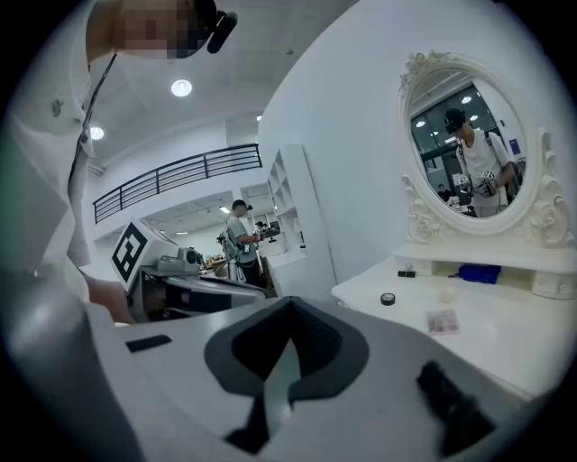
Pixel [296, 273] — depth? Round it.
128cm, roughly.
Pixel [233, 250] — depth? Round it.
178cm, roughly.
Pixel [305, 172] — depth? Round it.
135cm, roughly.
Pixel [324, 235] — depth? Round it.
139cm, roughly.
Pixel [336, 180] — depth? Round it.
102cm, roughly.
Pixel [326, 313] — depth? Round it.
8cm, roughly.
